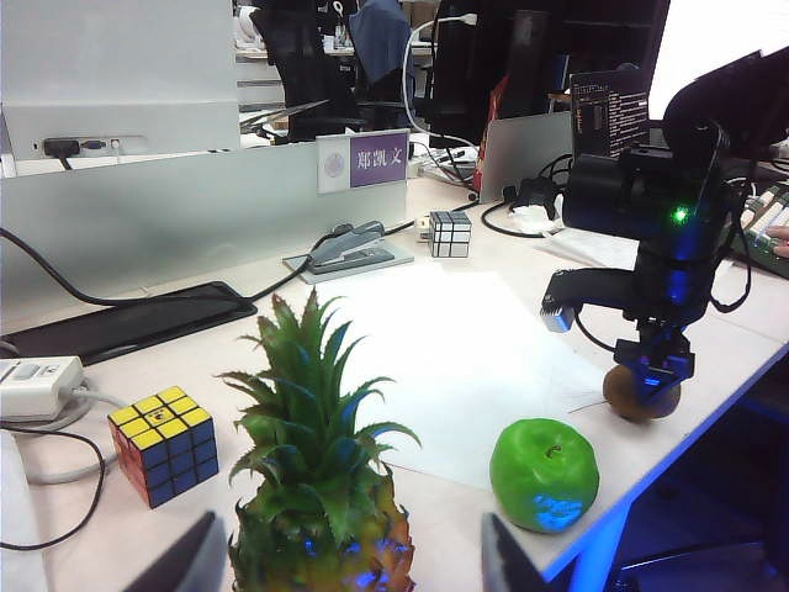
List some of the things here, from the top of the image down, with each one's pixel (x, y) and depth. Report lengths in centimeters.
- black office chair: [289, 31]; 237.4 cm
- black office chair: [379, 32]; 346.2 cm
- computer monitor: [470, 62]; 120.7 cm
- computer monitor: [136, 77]; 77.9 cm
- purple white name card: [345, 162]; 87.2 cm
- rubik's cube: [450, 232]; 87.3 cm
- gray stapler: [361, 246]; 83.1 cm
- white paper sheet: [466, 359]; 63.0 cm
- white power strip: [31, 389]; 47.8 cm
- rubik's cube: [164, 444]; 41.3 cm
- green apple: [544, 475]; 39.9 cm
- white paper sheet: [21, 571]; 35.8 cm

